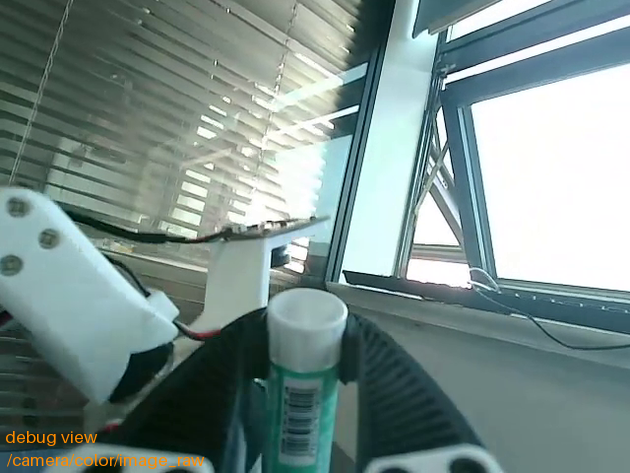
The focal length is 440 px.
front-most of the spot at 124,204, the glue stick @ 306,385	The glue stick @ 306,385.
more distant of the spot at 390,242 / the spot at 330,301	The spot at 390,242.
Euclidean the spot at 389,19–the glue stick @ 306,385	91.5 centimetres.
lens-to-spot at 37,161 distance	55.4 centimetres.
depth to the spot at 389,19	88.9 centimetres.
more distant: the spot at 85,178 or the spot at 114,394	The spot at 85,178.
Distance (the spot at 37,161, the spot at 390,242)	60.0 centimetres.
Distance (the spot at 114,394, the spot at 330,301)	7.0 centimetres.
